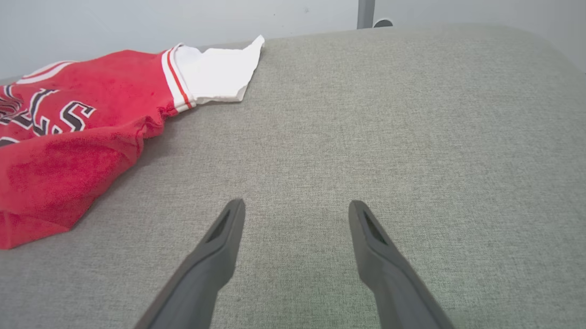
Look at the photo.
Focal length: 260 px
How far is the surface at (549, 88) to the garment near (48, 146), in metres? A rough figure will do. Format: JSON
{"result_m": 0.43}
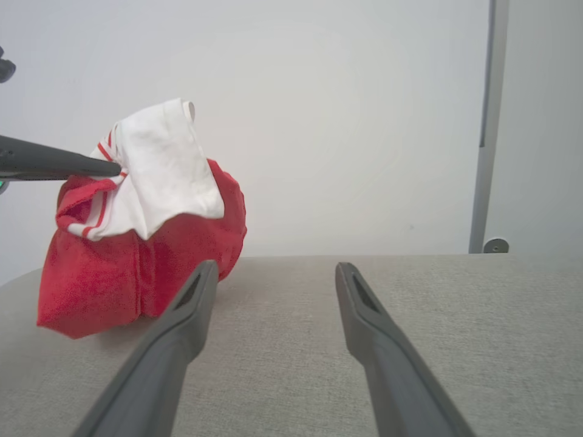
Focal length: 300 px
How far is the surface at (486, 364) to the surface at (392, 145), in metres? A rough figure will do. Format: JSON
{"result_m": 0.38}
